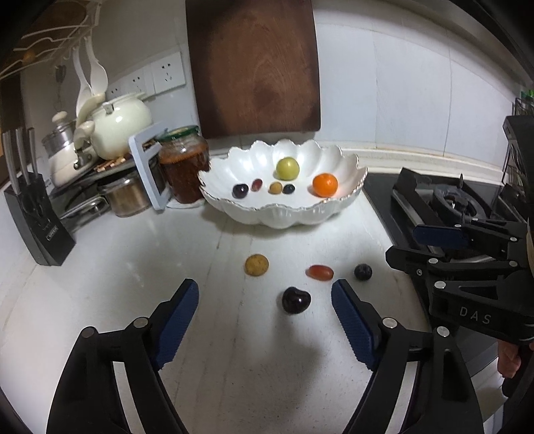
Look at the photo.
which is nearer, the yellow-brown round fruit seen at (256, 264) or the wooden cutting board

the yellow-brown round fruit

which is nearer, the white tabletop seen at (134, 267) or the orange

the white tabletop

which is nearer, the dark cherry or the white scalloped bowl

the dark cherry

